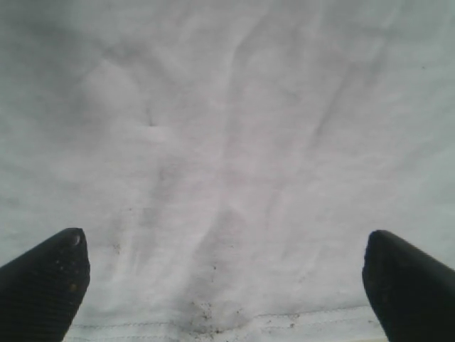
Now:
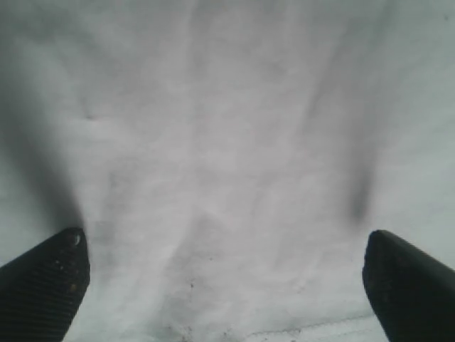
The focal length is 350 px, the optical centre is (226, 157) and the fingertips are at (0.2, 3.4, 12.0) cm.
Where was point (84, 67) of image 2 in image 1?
[151, 84]
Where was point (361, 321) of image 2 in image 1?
[350, 311]
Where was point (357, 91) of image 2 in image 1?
[357, 117]
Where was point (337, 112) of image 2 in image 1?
[340, 131]
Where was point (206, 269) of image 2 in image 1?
[227, 254]
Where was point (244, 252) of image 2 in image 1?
[259, 242]
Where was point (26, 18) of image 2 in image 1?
[110, 42]
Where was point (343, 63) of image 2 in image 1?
[346, 95]
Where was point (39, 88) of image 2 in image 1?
[115, 98]
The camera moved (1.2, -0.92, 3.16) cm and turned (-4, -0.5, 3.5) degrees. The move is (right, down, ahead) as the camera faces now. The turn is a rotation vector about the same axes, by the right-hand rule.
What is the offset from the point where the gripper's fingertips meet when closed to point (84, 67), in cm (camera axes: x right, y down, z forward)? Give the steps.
In image 1: (151, 84)
Lens distortion: small
Without the rotation = (151, 84) rotated by (4, 0.5, -3.5) degrees = (148, 63)
Shift in x = 148 − 84 = 64 px
Pixels from centre = 148 − 226 = -78 px
Depth = (focal length × move right − pixels from centre × move ahead) ÷ shift = (350 × 1.2 − (-78) × 3.16) ÷ 64 = (420 − (-246.48)) ÷ 64 = 666.48 ÷ 64 = 10.4 cm
Right of the camera = (x − centre x) × depth ÷ focal length = (84 − 226) × 10.4 ÷ 350 = -4.2 cm
Down from the camera = (y − centre y) × depth ÷ focal length = (67 − 157) × 10.4 ÷ 350 = -2.7 cm
From the fingertips = (right, down, depth) − fingertips = (-4.2, -2.7, 10.4) − (0.2, 3.4, 12.0) = (-4.4, -6.1, -1.6) cm
Is that point where the fingertips would close? no
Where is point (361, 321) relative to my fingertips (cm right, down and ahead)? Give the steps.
In image 1: (350, 311)
Lens distortion: small
Without the rotation = (350, 311) rotated by (4, 0.5, -3.5) degrees = (358, 275)
Shift in y = 275 − 321 = -46 px
Pixels from centre = 275 − 157 = 118 px
Depth = (focal length × move down − pixels from centre × move ahead) ÷ shift = (350 × (-0.92) − 118 × 3.16) ÷ (-46) = (-322 − 372.88) ÷ (-46) = -694.88 ÷ (-46) = 15.1 cm
Right of the camera = (x − centre x) × depth ÷ focal length = (361 − 226) × 15.1 ÷ 350 = 5.8 cm
Down from the camera = (y − centre y) × depth ÷ focal length = (321 − 157) × 15.1 ÷ 350 = 7.1 cm
From the fingertips = (right, down, depth) − fingertips = (5.8, 7.1, 15.1) − (0.2, 3.4, 12.0) = (5.6, 3.7, 3.1) cm
Is that point where the fingertips would close? no
